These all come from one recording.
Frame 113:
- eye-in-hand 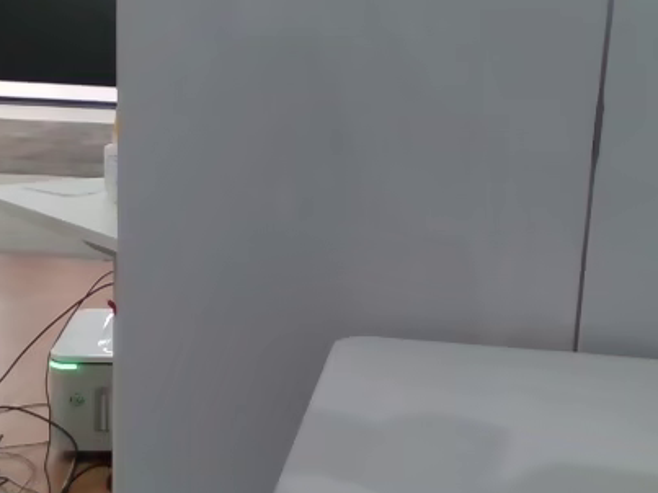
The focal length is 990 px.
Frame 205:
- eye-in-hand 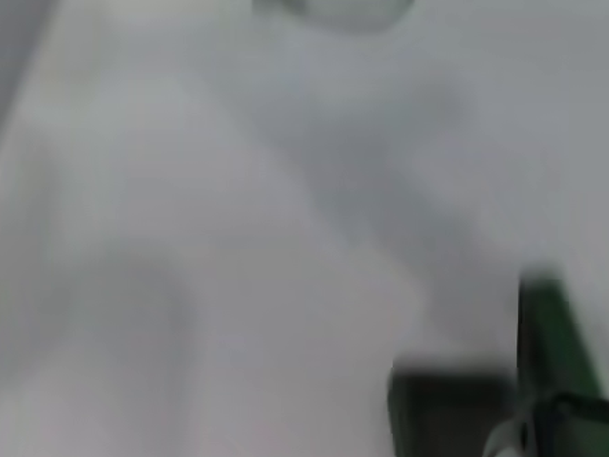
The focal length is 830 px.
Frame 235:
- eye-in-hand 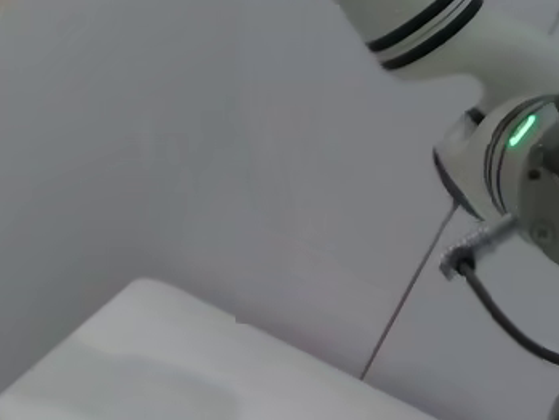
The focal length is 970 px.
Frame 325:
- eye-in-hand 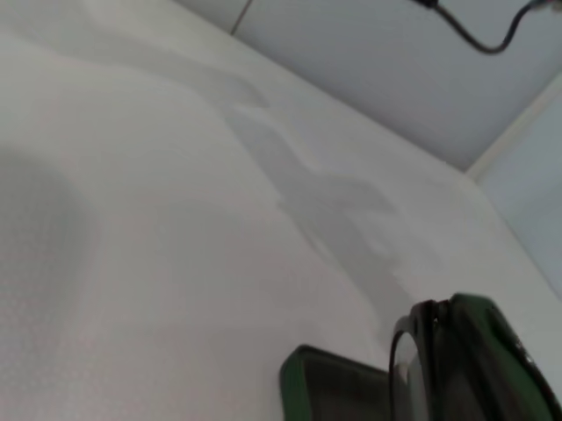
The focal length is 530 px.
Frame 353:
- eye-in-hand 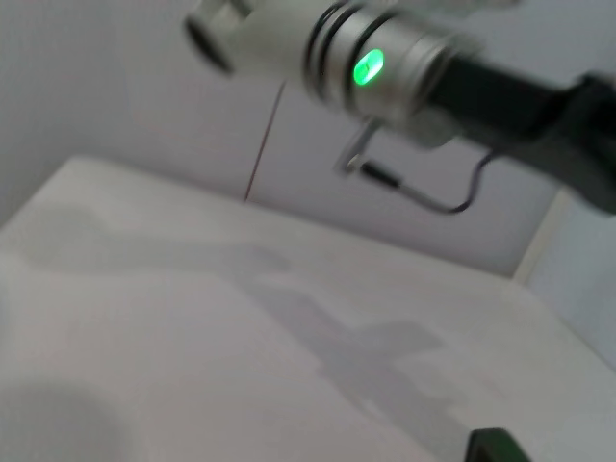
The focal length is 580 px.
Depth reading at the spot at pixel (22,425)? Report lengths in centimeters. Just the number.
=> 29.0
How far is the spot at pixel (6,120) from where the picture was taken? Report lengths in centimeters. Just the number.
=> 64.2
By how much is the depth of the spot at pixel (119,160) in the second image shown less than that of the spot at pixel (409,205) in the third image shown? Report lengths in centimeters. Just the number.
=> 26.0
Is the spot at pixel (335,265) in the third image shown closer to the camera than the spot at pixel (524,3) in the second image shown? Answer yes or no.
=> No.
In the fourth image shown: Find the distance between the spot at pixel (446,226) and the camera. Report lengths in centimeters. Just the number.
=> 49.7
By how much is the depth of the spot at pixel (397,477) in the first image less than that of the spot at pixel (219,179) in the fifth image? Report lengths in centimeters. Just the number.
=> 12.9
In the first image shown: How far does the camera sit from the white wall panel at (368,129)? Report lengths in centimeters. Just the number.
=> 79.3
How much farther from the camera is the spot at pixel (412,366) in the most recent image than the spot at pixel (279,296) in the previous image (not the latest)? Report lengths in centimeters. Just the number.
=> 16.1
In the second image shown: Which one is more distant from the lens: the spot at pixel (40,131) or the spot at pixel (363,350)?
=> spot at pixel (40,131)
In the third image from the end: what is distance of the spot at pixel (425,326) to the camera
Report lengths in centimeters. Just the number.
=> 77.7
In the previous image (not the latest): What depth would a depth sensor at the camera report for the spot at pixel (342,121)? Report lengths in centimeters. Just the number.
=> 54.6
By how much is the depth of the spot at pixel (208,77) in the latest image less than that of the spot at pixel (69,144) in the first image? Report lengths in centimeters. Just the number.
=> 321.2
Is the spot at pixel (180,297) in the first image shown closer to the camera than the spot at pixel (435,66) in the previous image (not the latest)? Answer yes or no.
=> No.
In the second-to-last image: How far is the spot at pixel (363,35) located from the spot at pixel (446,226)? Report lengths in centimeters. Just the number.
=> 21.0
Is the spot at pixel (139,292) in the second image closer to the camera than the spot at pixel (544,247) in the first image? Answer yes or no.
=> Yes.
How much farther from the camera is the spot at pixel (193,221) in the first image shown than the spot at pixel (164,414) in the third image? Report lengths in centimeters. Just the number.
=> 24.2
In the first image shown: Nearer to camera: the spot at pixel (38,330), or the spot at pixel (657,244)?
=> spot at pixel (657,244)
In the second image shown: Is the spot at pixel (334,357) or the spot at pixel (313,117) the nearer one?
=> spot at pixel (334,357)
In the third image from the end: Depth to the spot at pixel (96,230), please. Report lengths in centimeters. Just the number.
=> 80.2
